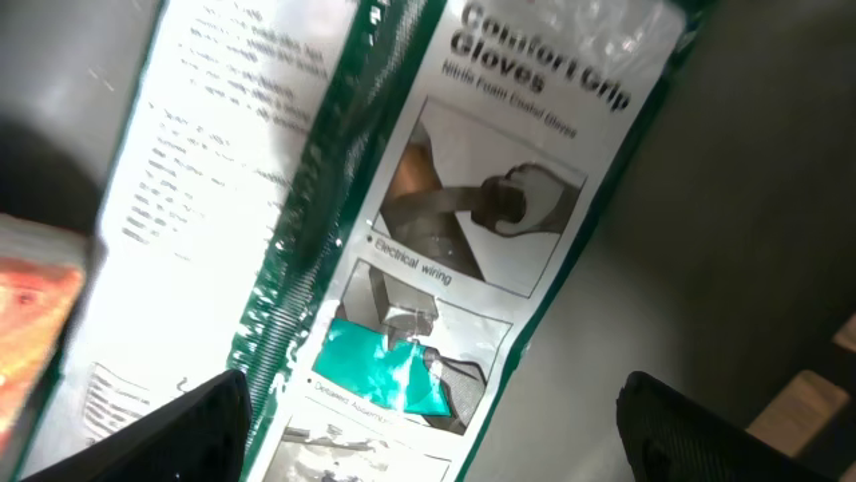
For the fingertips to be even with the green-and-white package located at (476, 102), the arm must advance 51 millimeters.
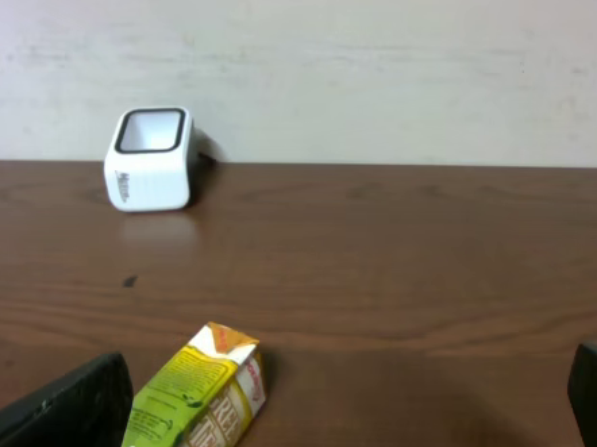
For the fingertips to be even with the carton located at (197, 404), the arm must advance 85 millimeters.
